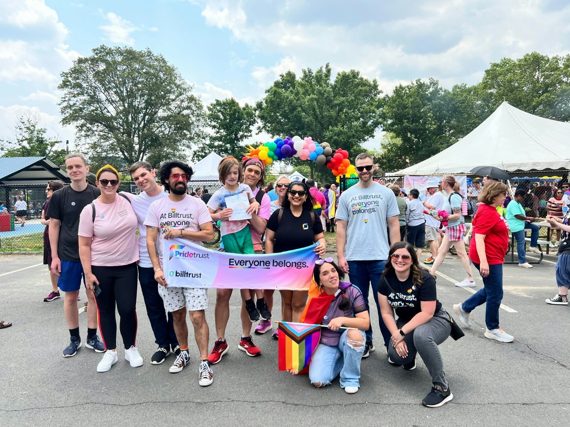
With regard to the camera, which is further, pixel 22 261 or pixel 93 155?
pixel 93 155

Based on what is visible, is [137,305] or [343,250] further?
[137,305]

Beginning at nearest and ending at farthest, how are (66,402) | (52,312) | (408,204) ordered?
(66,402) < (52,312) < (408,204)

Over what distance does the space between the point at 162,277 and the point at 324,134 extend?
32796mm

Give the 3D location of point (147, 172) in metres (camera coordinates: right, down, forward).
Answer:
(-1.37, -0.41, 3.53)

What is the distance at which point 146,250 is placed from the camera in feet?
11.4

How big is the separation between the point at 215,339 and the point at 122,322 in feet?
3.62

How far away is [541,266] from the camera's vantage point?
26.1ft

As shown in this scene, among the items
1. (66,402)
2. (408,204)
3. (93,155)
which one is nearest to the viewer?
(66,402)

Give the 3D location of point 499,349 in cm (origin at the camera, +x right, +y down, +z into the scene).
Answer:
(227, 144, 375)

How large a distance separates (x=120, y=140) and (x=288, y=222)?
37652 mm

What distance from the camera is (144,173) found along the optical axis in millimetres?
3490

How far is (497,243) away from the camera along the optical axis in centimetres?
392

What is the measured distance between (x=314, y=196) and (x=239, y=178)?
4843 millimetres

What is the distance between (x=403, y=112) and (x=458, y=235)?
30575 millimetres

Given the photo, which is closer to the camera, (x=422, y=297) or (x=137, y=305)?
(x=422, y=297)

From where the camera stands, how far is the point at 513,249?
8.51m

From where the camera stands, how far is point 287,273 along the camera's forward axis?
3506 mm

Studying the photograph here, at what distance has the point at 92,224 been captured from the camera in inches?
129

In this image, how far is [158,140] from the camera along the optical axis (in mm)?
37887

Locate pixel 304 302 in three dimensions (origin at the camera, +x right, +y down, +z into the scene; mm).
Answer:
(194, 895, 3566)

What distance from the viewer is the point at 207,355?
3260 mm

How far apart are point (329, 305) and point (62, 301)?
478 cm
